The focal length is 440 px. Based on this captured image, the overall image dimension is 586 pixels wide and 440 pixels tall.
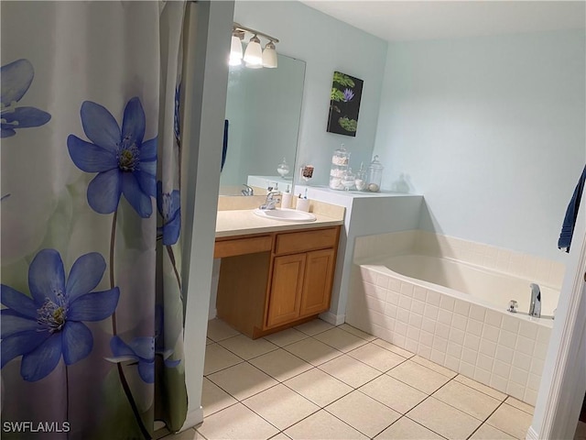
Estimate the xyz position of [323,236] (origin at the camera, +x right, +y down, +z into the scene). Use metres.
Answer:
(0.21, 0.12, 3.06)

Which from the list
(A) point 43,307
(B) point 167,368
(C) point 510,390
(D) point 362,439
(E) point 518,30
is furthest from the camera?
(E) point 518,30

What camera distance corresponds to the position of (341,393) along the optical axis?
238cm

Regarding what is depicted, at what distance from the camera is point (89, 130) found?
1374mm

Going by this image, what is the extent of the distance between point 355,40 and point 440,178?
134cm

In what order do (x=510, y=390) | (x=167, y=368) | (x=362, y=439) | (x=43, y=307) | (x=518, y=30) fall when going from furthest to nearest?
(x=518, y=30) > (x=510, y=390) > (x=362, y=439) > (x=167, y=368) > (x=43, y=307)

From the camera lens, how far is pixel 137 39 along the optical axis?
55.6 inches

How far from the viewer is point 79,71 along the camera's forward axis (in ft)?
4.37

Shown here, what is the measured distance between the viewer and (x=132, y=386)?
163 cm

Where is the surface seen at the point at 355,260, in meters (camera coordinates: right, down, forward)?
(0.47, 0.30, 3.25)

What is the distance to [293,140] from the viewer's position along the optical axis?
3.38m

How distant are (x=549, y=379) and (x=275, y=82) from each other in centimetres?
242

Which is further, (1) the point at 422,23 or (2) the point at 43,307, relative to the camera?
(1) the point at 422,23

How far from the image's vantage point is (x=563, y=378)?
1.96 metres

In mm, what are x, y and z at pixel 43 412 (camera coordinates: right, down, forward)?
(-801, 616, 1407)

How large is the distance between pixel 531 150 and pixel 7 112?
129 inches

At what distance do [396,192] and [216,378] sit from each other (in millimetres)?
2320

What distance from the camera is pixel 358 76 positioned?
373cm

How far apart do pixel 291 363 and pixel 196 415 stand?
78 cm

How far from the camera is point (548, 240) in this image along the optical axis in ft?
10.5

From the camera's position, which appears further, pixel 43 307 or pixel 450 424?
pixel 450 424

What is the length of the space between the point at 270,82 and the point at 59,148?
1.97 m

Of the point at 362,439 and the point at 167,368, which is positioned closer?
the point at 167,368
